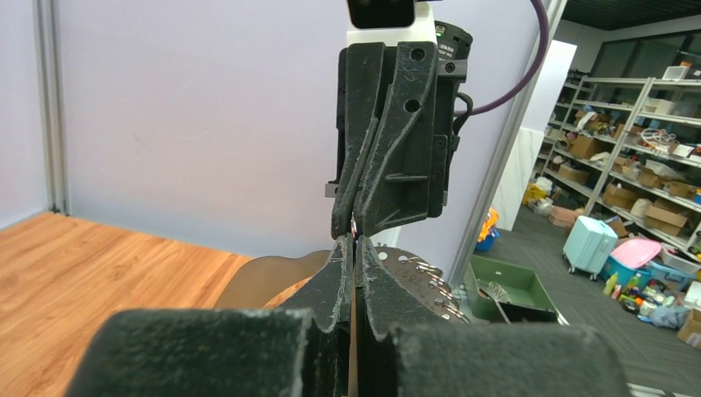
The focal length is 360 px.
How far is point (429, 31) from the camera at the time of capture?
0.698ft

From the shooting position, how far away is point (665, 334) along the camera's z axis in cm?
260.4

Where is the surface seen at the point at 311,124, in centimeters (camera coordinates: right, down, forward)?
(-10.4, -17.6, 81.5)

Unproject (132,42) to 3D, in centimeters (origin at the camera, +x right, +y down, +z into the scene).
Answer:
(-48.5, -34.5, 76.5)

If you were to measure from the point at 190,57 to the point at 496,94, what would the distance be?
2.204 ft

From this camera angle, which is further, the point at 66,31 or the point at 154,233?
the point at 154,233

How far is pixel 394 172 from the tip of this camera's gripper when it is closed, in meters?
0.06

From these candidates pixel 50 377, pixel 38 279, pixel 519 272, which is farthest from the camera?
pixel 519 272

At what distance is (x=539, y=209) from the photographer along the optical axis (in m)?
4.78

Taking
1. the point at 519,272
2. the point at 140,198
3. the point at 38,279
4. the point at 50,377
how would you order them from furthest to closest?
the point at 519,272
the point at 140,198
the point at 38,279
the point at 50,377

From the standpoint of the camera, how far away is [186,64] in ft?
2.55

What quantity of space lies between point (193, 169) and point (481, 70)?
0.70 meters

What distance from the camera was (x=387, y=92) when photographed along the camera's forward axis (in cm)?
19.7

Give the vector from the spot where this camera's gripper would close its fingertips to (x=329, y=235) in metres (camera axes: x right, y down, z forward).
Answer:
(-0.068, 0.067, 0.759)

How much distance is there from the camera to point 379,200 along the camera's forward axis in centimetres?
17.3

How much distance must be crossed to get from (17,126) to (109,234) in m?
0.28

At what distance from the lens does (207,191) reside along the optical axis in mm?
876

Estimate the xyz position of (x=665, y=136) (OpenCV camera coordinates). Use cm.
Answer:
(350.1, -73.7, 400.4)

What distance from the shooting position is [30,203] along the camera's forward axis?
81.7 centimetres

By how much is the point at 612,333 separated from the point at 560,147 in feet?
13.54

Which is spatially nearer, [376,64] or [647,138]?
[376,64]

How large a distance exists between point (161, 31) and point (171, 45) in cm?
3.1

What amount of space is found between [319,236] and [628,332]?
2726mm

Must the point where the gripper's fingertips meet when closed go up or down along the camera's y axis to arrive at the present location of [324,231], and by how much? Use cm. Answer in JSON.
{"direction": "down", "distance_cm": 5.6}

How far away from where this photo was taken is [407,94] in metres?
0.19

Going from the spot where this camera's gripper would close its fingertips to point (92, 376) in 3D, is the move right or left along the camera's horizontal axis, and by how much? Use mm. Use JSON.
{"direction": "left", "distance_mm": 21}

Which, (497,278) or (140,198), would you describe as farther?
(497,278)
